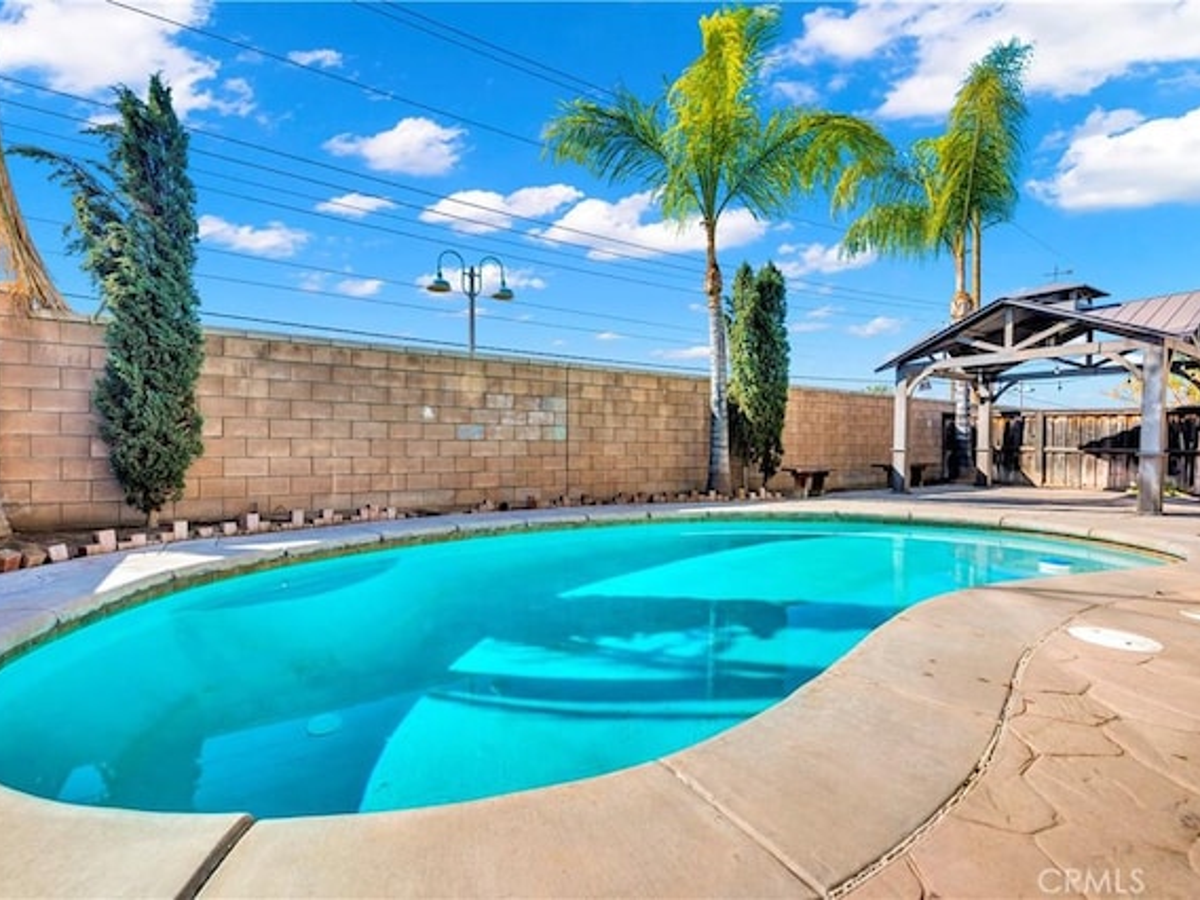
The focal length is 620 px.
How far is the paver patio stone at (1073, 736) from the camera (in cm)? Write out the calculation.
Edges: (1011, 734), (1116, 743)
Physical size ≈ 32.3 cm
Size in pixels = √((1116 - 1011)² + (743 - 734)²) = 105 px
Distance = focal length · physical size / size in pixels = 620 · 32.3 / 105 = 190.7 cm
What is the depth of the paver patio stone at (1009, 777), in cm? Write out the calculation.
Edges: (1032, 746), (977, 823)
Physical size ≈ 23.5 cm
Size in pixels = √((1032 - 977)² + (823 - 746)²) = 95 px
Distance = focal length · physical size / size in pixels = 620 · 23.5 / 95 = 153.4 cm
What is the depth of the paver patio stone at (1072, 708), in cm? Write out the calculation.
Edges: (1018, 703), (1115, 714)
Physical size ≈ 33.3 cm
Size in pixels = √((1115 - 1018)² + (714 - 703)²) = 98 px
Distance = focal length · physical size / size in pixels = 620 · 33.3 / 98 = 210.7 cm
